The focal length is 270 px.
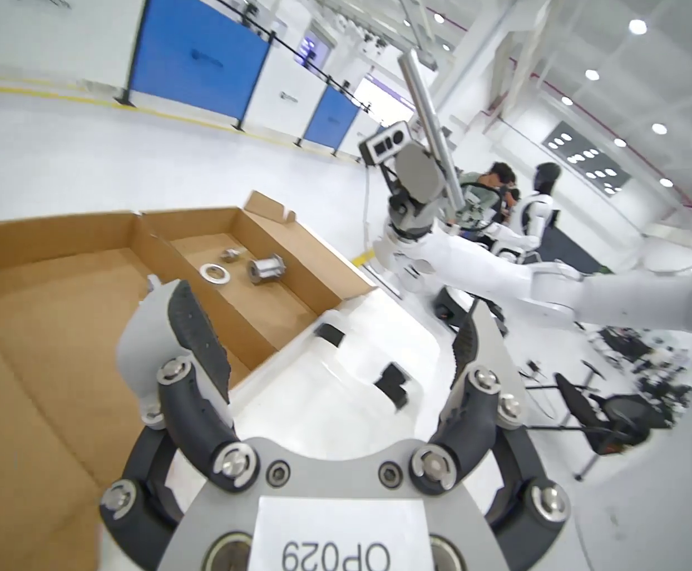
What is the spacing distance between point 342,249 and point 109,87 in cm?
252.9

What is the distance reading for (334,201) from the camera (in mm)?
3538

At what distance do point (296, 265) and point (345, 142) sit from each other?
5.994 meters

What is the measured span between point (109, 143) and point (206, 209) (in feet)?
6.510

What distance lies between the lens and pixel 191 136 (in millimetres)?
2518

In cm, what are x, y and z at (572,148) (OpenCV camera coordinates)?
(488.5, -295.7, 564.9)

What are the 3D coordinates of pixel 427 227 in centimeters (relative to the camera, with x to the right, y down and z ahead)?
(11.1, -7.9, 37.0)

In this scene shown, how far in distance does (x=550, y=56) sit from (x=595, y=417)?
20.128ft

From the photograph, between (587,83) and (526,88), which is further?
(526,88)

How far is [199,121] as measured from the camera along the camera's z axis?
9.616ft

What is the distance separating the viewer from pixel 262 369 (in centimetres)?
28.3

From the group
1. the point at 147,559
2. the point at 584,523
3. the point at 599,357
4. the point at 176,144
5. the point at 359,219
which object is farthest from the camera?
the point at 599,357

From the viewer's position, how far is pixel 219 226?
0.562m

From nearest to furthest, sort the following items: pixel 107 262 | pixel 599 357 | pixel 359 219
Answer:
pixel 107 262 → pixel 359 219 → pixel 599 357

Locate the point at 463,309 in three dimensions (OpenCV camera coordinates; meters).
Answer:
(1.086, 0.223, 2.496)

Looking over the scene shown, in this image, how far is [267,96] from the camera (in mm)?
3505

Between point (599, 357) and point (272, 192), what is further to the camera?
point (599, 357)

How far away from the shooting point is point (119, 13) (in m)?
1.758

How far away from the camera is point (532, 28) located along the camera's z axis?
13.463 feet

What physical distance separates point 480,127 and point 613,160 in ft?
9.216

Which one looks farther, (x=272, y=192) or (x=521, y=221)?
(x=272, y=192)

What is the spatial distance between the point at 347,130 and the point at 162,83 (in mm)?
3803

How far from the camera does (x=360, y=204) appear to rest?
413.7 centimetres
